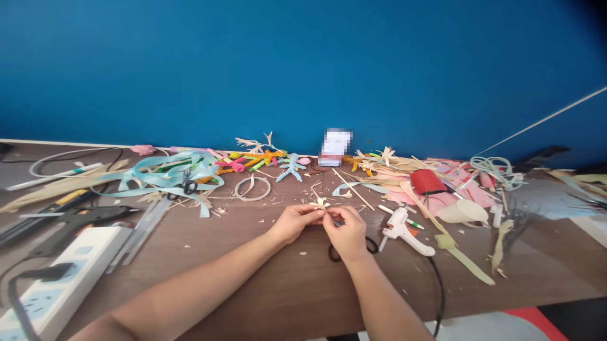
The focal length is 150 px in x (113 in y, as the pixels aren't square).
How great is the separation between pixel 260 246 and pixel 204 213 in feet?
0.559

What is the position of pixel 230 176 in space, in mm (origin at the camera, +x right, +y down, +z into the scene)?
(-219, 29, 420)

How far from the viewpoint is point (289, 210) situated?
0.304 m

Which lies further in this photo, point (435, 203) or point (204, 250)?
point (435, 203)

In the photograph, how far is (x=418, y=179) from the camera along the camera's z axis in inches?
17.80

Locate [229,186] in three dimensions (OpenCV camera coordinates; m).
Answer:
(-0.209, 0.062, 0.392)

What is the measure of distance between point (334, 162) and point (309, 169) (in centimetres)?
8.6

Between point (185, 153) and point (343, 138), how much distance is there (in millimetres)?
425

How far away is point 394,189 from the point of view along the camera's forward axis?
1.508 ft

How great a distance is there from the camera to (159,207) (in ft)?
1.077

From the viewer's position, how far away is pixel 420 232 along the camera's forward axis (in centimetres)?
38.3

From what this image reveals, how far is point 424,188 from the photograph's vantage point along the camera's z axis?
0.429 m

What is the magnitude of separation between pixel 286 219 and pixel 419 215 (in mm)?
370

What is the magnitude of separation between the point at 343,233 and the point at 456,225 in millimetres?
369

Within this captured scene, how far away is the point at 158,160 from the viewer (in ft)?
1.309

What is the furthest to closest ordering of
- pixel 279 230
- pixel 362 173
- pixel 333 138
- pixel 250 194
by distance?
1. pixel 362 173
2. pixel 333 138
3. pixel 250 194
4. pixel 279 230

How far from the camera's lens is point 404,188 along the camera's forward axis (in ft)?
1.505

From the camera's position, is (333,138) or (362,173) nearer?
(333,138)

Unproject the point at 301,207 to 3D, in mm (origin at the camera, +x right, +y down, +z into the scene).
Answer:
(-20, 106, 315)

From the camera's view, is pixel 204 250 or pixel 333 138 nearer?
pixel 204 250

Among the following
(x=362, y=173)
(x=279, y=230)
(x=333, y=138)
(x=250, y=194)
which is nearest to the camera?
(x=279, y=230)

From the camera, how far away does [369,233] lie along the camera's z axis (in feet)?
1.194

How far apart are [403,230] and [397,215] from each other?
4.3 centimetres
